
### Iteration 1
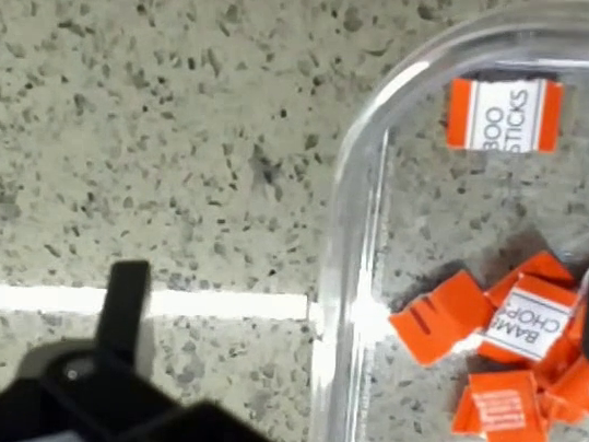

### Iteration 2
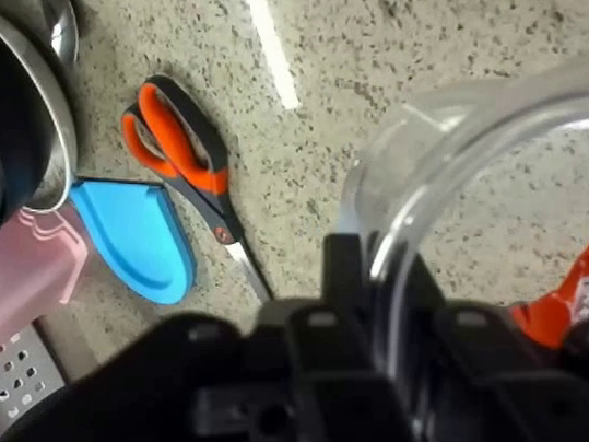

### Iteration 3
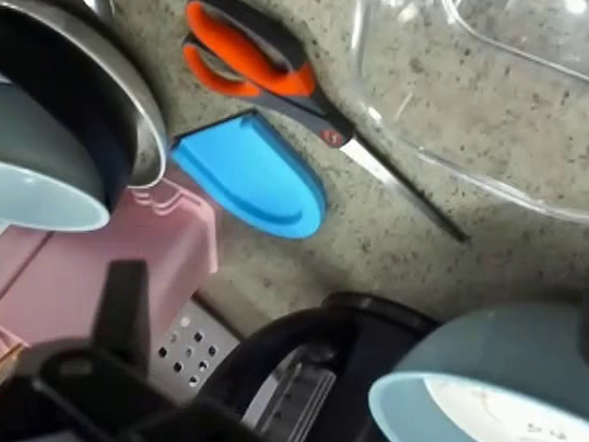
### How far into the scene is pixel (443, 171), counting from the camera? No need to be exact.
I'd say 43 centimetres.

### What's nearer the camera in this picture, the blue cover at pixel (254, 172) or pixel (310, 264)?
Looks like the blue cover at pixel (254, 172).

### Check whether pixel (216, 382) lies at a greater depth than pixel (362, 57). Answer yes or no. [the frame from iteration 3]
Yes.

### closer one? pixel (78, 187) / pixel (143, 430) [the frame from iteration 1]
Pretty sure it's pixel (143, 430).

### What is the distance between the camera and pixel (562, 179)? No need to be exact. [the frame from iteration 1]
It's roughly 23 centimetres from the lens.

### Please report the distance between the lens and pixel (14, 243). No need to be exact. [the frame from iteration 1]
The camera is 24 centimetres from pixel (14, 243).

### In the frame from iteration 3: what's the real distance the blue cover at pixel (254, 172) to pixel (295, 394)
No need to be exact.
Looks like 16 centimetres.

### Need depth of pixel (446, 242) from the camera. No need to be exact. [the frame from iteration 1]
About 24 centimetres from the camera.

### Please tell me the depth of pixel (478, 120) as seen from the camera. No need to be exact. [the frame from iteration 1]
Close to 23 centimetres.

